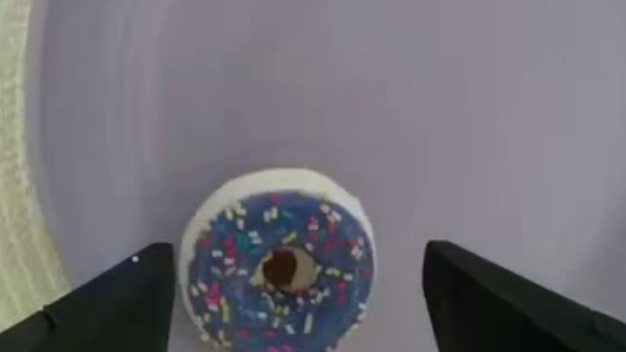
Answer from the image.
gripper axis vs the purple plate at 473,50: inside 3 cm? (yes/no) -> no
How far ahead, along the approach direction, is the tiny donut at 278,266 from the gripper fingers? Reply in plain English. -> Projected onto the approach axis, the distance from the fingertips to the tiny donut at 278,266 comes to 1.8 cm.
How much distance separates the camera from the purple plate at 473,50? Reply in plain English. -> The distance from the camera to the purple plate at 473,50 is 14.2 cm.
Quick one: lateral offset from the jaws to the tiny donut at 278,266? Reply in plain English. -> To be in line with the tiny donut at 278,266, the fingertips should slide 0.5 cm left.
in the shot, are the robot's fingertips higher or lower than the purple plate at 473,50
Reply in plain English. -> The robot's fingertips are lower in the shot.
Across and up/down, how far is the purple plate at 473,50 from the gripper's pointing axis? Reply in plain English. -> To center the purple plate at 473,50 on the tool axis, the gripper moves 4.6 cm right and 3.7 cm up.
